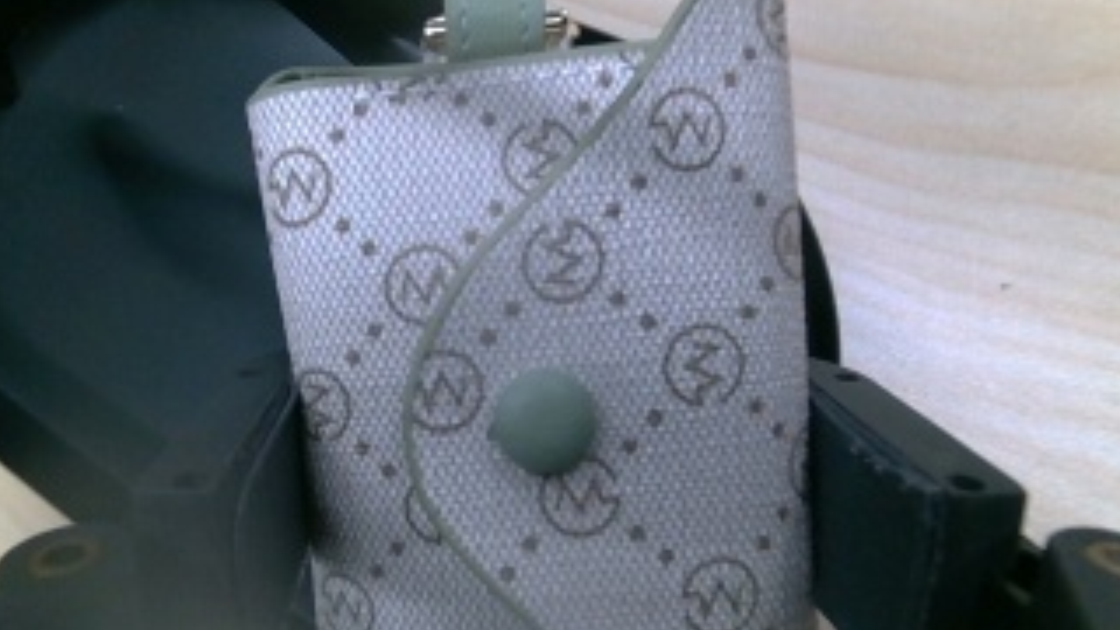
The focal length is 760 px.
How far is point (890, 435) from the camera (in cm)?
7.6
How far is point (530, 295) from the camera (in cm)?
7.6
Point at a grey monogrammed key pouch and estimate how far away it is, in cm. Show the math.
Location: (554, 428)
Edge pixels: (306, 407), (801, 370)
Size in pixels = √((801 - 306)² + (407 - 370)²) = 496 px
True size ≈ 5.2 cm
Depth = focal length × true size / size in pixels = 760 × 5.2 / 496 = 8.0 cm
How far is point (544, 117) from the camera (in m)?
0.074
